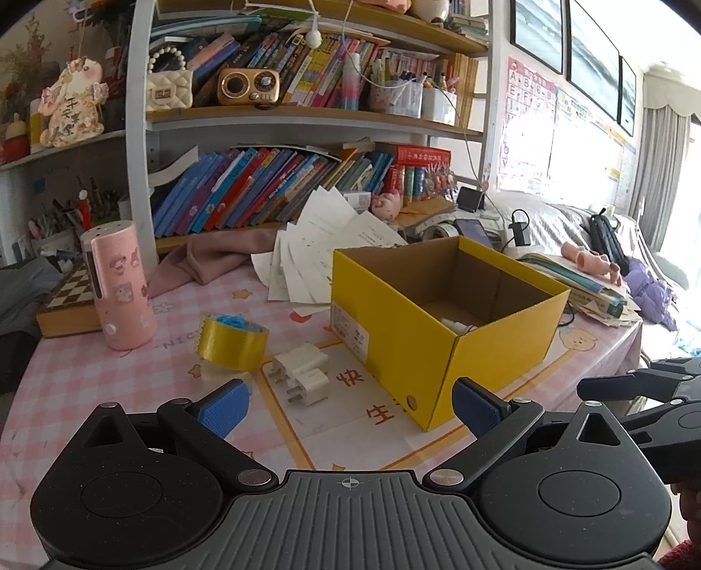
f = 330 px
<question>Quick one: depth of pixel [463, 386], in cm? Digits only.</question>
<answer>12.6</answer>
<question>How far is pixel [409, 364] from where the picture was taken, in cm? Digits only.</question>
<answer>31.2</answer>
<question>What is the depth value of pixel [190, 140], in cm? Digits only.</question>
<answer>74.1</answer>
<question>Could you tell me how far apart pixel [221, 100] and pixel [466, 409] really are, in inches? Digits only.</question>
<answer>27.5</answer>
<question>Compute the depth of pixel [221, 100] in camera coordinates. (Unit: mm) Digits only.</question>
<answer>542</answer>
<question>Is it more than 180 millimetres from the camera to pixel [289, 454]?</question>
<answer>Yes</answer>
